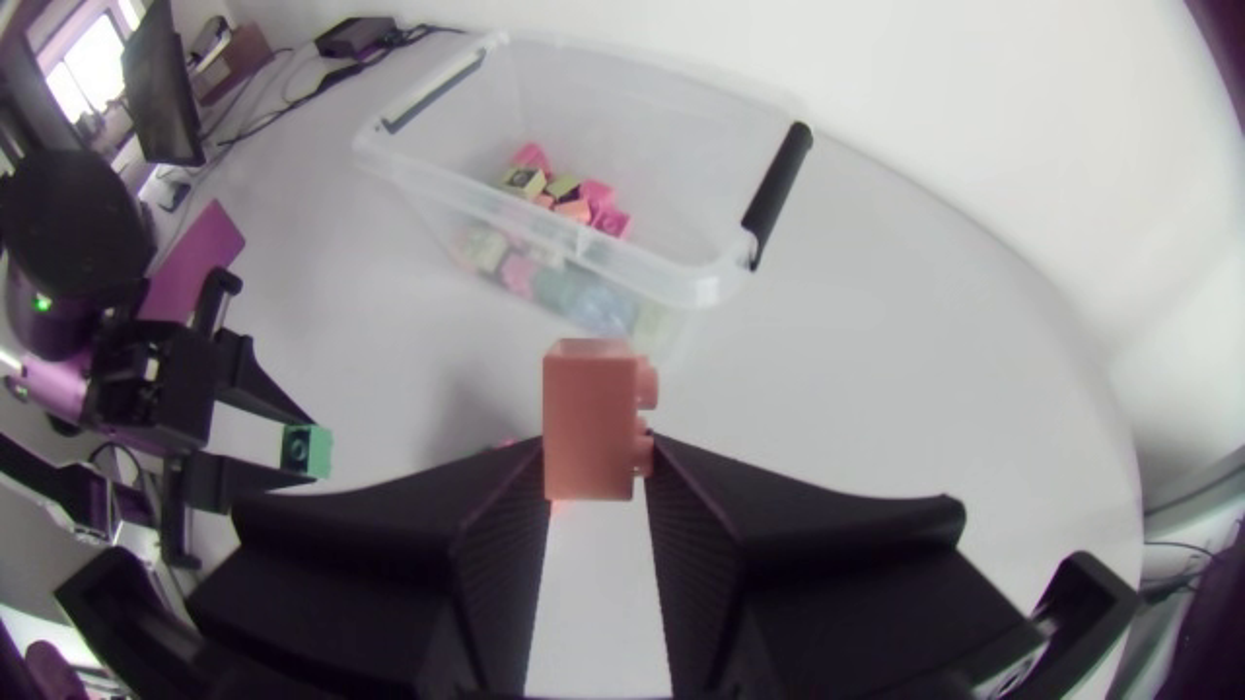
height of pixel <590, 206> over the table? It's 2.6 cm up.
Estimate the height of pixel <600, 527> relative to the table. It's 0.0 cm up.
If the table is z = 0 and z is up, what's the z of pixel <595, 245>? Its height is 17.4 cm.
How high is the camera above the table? The camera is at 33.5 cm.
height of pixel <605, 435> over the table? It's 25.2 cm up.
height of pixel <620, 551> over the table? Its height is 0.0 cm.
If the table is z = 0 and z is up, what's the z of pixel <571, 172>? Its height is 3.5 cm.
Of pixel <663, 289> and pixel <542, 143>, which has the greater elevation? It's pixel <663, 289>.
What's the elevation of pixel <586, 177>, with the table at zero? It's 3.4 cm up.
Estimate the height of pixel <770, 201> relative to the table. Its height is 18.1 cm.
